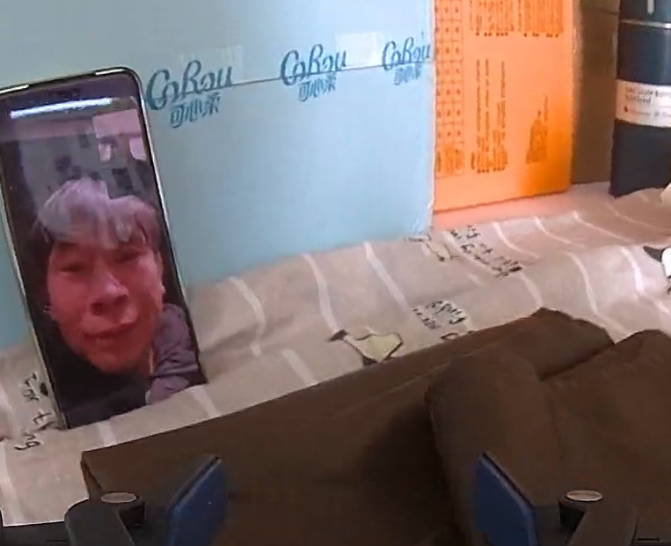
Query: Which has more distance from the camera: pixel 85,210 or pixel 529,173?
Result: Pixel 529,173 lies farther out.
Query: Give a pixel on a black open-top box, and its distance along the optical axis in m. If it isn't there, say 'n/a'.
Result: n/a
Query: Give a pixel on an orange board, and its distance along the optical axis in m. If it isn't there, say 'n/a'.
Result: 499,53, 0.548 meters
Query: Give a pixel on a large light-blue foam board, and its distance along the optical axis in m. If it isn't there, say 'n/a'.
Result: 41,53, 0.266 meters
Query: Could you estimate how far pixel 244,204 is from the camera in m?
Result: Pixel 244,204 sits about 0.369 meters away.
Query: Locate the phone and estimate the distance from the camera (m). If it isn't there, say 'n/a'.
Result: 94,248, 0.280 meters
